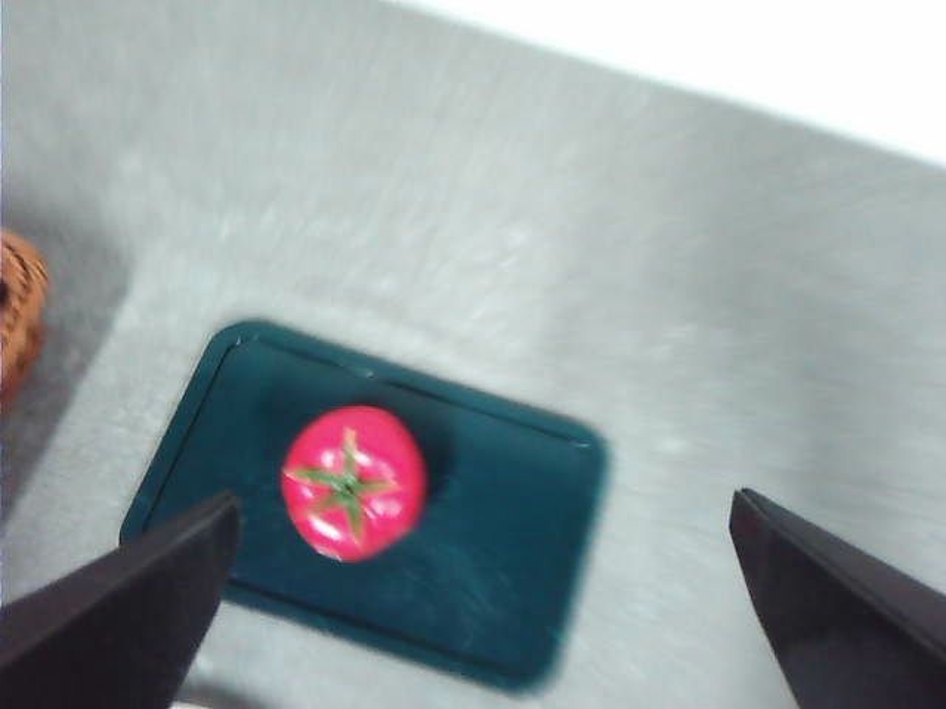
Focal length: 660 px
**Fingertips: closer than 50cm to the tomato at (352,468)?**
yes

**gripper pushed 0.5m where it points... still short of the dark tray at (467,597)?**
no

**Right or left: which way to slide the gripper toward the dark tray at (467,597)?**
left

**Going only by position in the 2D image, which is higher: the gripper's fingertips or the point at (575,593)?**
the gripper's fingertips

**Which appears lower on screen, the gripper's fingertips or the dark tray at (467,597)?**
the dark tray at (467,597)

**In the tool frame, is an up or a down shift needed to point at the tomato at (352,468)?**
down

